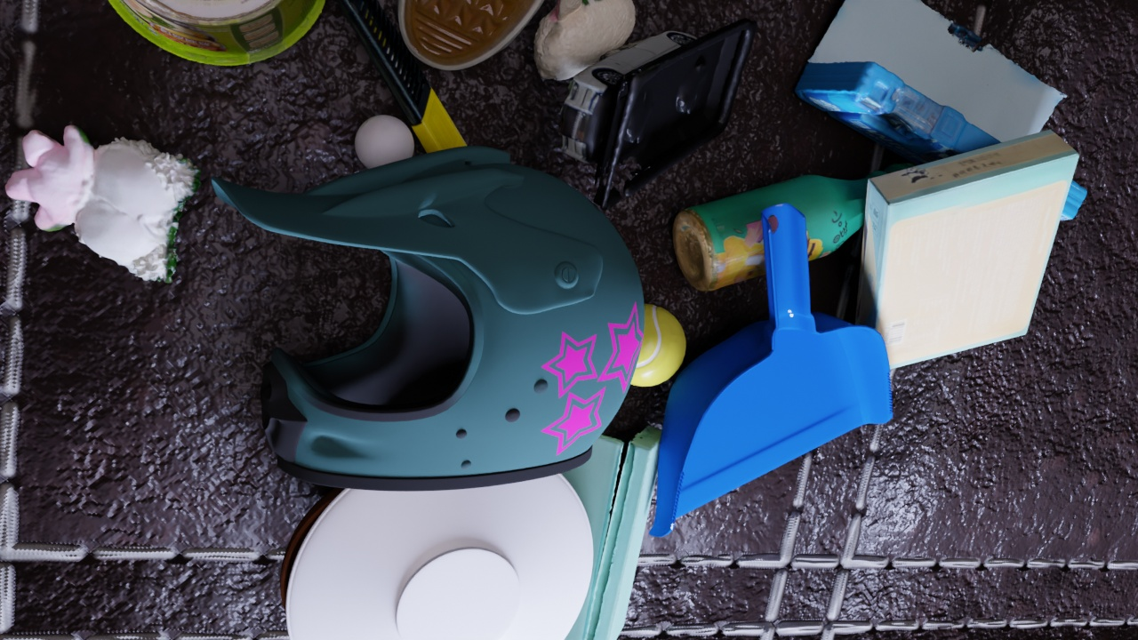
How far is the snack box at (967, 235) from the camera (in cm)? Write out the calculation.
Edges: (1057, 135), (892, 367)
Physical size ≈ 23.1 cm
Size in the image = √((1057 - 892)² + (367 - 135)²) = 285 px
Focal length ≈ 820 px
Distance from the camera = focal length · physical size / size in the image = 820 · 23.1 / 285 = 66.5 cm
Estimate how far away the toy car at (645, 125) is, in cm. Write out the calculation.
Edges: (562, 151), (756, 27)
Physical size ≈ 15.9 cm
Size in the image = √((756 - 562)² + (151 - 27)²) = 230 px
Distance from the camera = focal length · physical size / size in the image = 820 · 15.9 / 230 = 56.7 cm
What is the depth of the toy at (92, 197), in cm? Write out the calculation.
Edges: (11, 176), (175, 237)
Physical size ≈ 11.2 cm
Size in the image = √((175 - 11)² + (237 - 176)²) = 175 px
Distance from the camera = focal length · physical size / size in the image = 820 · 11.2 / 175 = 52.5 cm
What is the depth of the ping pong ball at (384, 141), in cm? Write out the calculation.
Edges: (354, 141), (414, 141)
Physical size ≈ 4.2 cm
Size in the image = 414 - 354 = 60 px
Distance from the camera = focal length · physical size / size in the image = 820 · 4.2 / 60 = 57.4 cm
